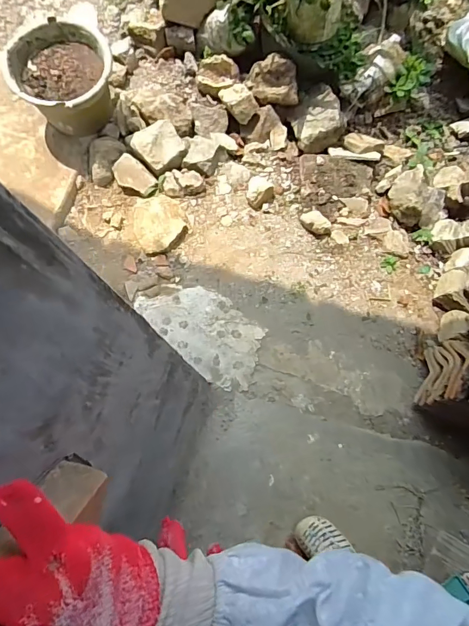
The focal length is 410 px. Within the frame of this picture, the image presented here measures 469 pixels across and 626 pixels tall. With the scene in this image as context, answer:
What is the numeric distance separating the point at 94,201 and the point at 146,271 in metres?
0.317

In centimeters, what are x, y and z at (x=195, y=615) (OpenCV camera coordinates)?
(-2.9, 22.1, 29.7)

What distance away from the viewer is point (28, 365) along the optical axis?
232mm

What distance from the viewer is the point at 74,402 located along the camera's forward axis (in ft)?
1.010

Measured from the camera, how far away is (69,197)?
4.331ft

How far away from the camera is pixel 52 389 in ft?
0.881

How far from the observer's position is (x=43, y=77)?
1234 millimetres

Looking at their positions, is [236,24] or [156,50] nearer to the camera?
[236,24]

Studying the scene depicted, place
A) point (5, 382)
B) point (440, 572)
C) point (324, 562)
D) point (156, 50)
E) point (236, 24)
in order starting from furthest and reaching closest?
point (156, 50)
point (236, 24)
point (440, 572)
point (324, 562)
point (5, 382)

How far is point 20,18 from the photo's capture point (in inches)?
62.35

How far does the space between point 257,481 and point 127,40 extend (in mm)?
1544

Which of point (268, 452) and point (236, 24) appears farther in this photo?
point (236, 24)

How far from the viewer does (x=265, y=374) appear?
1.138 meters

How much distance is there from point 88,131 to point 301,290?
877 millimetres

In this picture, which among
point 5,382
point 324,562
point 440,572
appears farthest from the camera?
point 440,572

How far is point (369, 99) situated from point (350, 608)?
1.516 m

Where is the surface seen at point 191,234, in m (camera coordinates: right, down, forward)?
(-0.139, -0.251, 1.304)

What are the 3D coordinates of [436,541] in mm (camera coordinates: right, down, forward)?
(508, 573, 1020)

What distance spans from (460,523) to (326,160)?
1110 mm

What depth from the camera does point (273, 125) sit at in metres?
1.402

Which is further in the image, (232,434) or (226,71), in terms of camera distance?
(226,71)

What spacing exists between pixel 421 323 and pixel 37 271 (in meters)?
1.190

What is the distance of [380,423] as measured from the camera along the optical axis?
110.0cm
